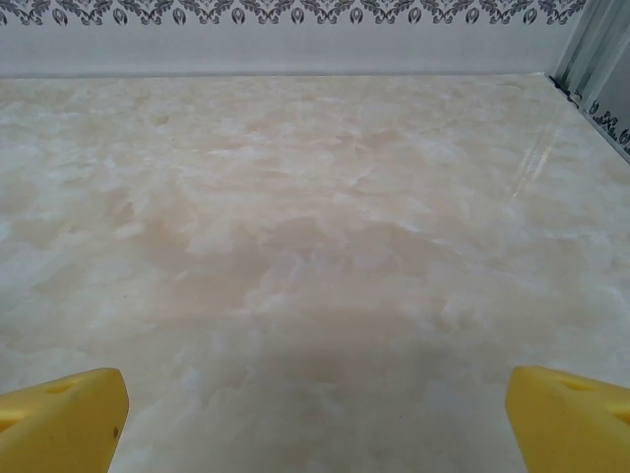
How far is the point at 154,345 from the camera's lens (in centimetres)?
19.0

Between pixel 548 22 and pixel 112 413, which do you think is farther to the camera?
pixel 548 22

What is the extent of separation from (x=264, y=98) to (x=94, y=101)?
0.514ft

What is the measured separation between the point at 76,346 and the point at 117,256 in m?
0.058

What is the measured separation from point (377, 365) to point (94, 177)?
0.772 feet

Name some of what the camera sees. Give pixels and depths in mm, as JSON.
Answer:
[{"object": "patterned back wall", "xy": [296, 30], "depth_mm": 395}]

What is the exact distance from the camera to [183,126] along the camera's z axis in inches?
12.78

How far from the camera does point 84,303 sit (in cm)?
20.6

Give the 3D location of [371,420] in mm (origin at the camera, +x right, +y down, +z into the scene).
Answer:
(25, 78, 168)

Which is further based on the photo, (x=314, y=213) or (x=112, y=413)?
(x=314, y=213)

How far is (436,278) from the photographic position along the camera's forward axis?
0.721 ft

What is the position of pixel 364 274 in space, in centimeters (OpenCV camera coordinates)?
(2.8, 1.9, 22.1)

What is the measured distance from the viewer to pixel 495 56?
16.36 inches

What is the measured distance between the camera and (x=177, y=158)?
29.4 centimetres

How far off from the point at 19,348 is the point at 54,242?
7.1 cm

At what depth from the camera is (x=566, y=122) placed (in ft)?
1.104

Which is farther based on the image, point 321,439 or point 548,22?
point 548,22

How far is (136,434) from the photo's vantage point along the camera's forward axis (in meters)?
0.162
